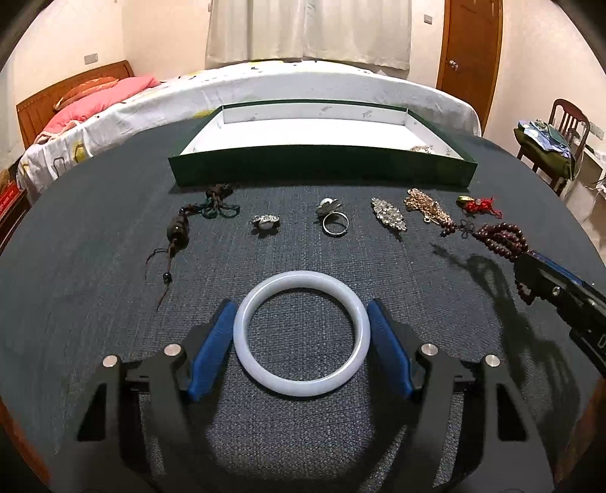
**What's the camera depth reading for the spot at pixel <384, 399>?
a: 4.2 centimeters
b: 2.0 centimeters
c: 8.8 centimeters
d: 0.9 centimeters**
c: 8.8 centimeters

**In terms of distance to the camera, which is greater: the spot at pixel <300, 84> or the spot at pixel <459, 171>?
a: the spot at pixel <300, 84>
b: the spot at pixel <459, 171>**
a: the spot at pixel <300, 84>

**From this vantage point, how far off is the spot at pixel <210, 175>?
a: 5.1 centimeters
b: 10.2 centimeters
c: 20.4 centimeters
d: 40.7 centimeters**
c: 20.4 centimeters

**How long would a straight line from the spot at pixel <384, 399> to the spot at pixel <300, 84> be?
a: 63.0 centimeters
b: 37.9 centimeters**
a: 63.0 centimeters

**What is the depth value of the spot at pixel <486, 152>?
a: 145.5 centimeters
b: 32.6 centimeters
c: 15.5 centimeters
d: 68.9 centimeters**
b: 32.6 centimeters

